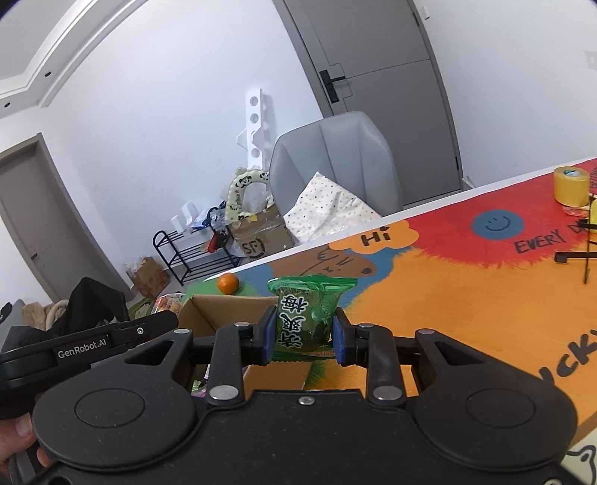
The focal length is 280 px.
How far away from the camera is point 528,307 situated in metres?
0.245

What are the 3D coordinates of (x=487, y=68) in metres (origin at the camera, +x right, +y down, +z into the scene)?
(0.860, -0.850, 0.916)

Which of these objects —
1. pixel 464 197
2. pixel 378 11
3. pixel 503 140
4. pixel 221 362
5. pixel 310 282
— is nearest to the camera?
pixel 221 362

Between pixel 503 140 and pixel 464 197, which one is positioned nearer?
pixel 464 197

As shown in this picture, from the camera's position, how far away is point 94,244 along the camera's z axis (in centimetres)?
215.5

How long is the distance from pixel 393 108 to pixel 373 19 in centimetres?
65.5

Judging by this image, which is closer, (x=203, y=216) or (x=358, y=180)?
(x=358, y=180)

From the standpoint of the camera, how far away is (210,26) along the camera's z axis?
1389 millimetres

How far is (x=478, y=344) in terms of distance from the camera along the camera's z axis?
24.5 cm

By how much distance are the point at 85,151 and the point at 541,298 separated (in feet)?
9.710

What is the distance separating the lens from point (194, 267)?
7.838 ft

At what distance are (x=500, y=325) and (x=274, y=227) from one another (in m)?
1.645

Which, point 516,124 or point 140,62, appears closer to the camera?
point 516,124

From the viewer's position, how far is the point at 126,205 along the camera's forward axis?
6.990ft

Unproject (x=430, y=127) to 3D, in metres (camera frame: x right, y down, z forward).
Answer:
(0.869, -0.837, 1.701)

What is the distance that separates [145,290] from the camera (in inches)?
91.08

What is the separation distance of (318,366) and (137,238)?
101.56 inches

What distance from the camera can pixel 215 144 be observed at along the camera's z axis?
1.852 meters

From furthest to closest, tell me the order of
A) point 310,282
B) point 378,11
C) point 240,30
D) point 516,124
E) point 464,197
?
point 240,30
point 378,11
point 516,124
point 464,197
point 310,282

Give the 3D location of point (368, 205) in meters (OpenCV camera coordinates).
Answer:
(0.234, -0.158, 1.043)

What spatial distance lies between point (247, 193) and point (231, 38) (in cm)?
110.7

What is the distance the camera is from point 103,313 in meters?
1.271

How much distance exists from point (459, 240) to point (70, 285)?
112.49 inches
